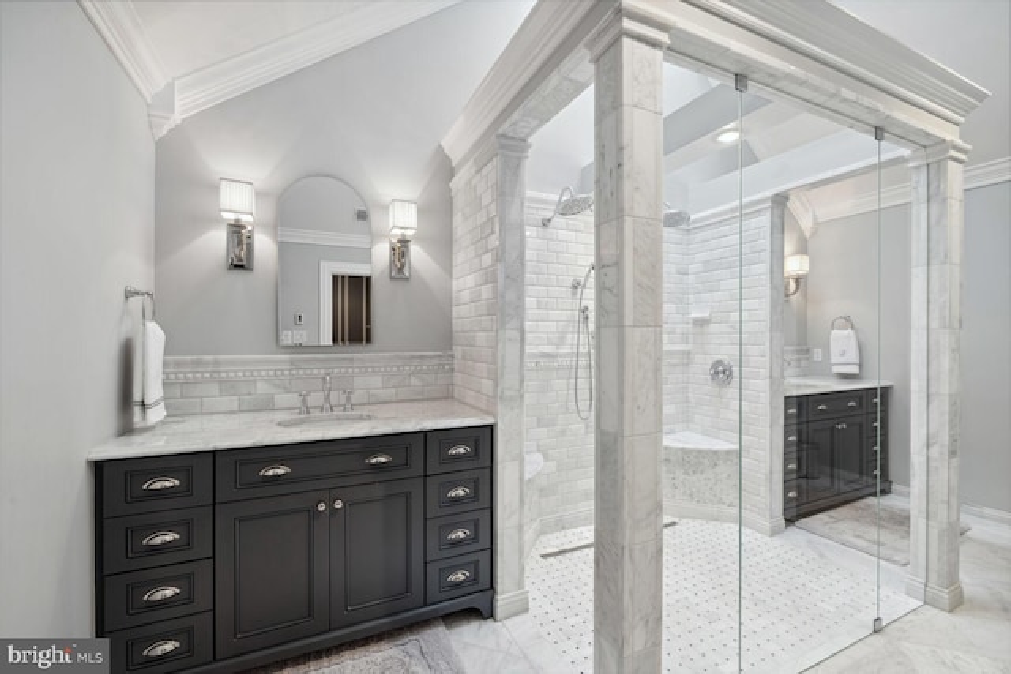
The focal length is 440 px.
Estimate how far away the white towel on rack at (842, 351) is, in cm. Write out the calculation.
Edge pixels: (844, 328), (844, 374)
Physical span ≈ 24.5 cm
Span in the image = 374 - 328 = 46 px
Distance = focal length * physical span / span in the image = 440 * 24.5 / 46 = 234.3 cm
